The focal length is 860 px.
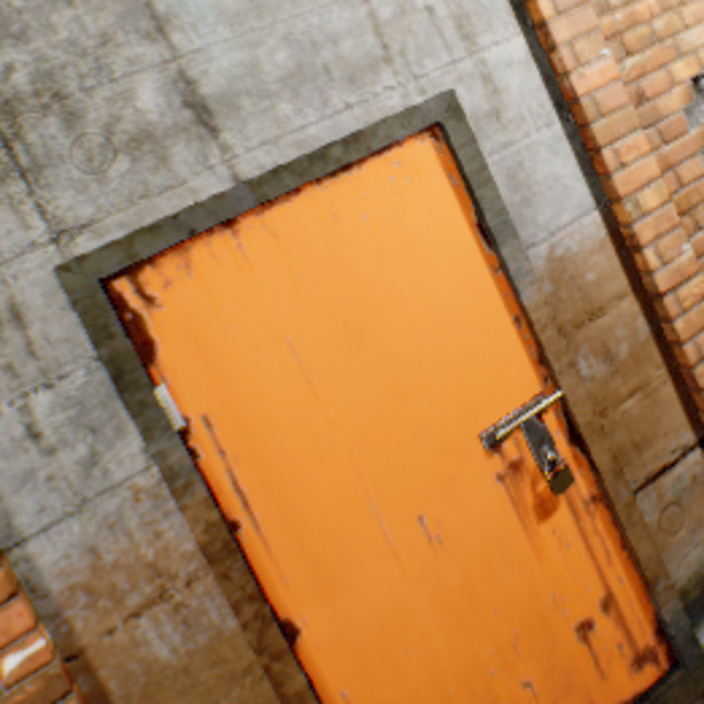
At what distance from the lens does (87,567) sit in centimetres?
262

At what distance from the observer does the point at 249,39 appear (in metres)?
2.52

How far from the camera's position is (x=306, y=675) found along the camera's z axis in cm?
293

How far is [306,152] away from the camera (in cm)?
261

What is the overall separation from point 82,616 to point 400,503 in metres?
0.89

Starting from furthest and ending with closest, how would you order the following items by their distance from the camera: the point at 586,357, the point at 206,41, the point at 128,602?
1. the point at 586,357
2. the point at 128,602
3. the point at 206,41

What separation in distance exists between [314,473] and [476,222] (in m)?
0.91

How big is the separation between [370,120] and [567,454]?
52.1 inches

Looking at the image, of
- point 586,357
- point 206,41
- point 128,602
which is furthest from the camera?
point 586,357

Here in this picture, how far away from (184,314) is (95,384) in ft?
0.92

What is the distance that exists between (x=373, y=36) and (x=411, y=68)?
0.16 m

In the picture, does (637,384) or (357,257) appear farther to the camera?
(637,384)

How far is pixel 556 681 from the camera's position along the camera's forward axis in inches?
123

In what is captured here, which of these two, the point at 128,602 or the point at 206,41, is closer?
the point at 206,41

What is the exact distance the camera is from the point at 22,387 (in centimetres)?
251

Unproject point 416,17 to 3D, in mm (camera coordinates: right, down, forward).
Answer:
(200, -1074, 2638)

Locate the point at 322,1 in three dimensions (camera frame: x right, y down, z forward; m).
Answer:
(-0.10, -1.08, 2.55)

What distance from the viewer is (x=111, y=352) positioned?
252 centimetres

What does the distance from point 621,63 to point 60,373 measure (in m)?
2.08

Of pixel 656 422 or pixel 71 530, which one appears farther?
pixel 656 422

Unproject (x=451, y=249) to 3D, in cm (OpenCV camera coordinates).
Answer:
(33, -34, 281)

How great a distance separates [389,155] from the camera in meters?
2.70

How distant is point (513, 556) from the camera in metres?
3.01
